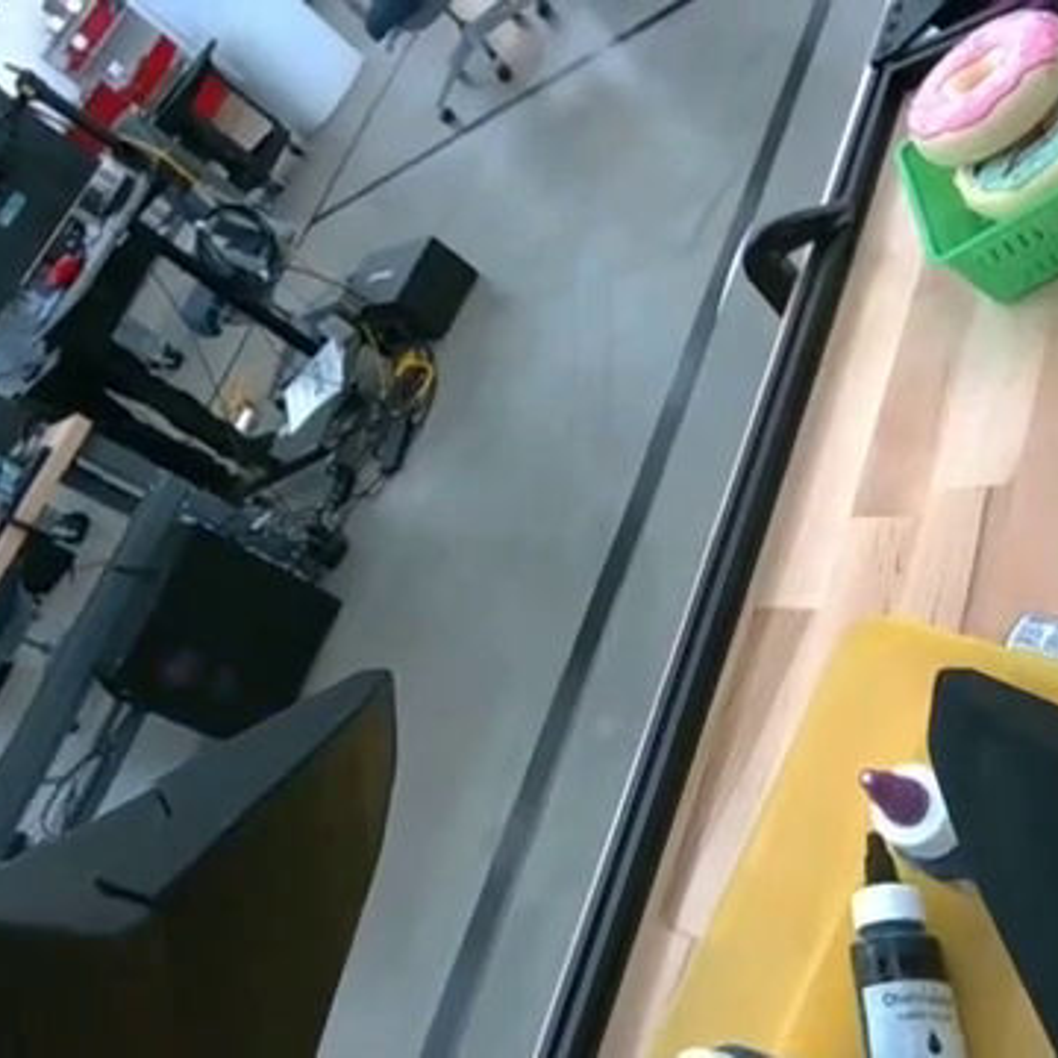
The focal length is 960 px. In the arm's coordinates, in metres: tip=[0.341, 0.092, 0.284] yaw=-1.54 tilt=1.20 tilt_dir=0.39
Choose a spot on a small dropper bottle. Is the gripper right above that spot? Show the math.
Small dropper bottle: pixel (903, 941)
Spot straight below the gripper: right of the image
Gap right in the image ≈ -0.101 m
Gap up in the image ≈ 0.061 m
Image right, in the arm's axes = (cos(yaw), sin(yaw)) = (cos(-1.54), sin(-1.54)) = (0.031, -1.000)
Image up, in the arm's axes = (-sin(yaw), cos(yaw)) = (1.000, 0.031)
Move = gap right · image right + gap up · image up = -0.101 · (0.031, -1.000) + 0.061 · (1.000, 0.031) = (0.058, 0.103) m
Goal = tip + move = (0.341, 0.092) + (0.058, 0.103) = (0.399, 0.195) m
Distance to move = √(0.058² + 0.103²) = 0.118 m
Lined up (within 0.02 m)? 0.118 ≥ 0.02, so no
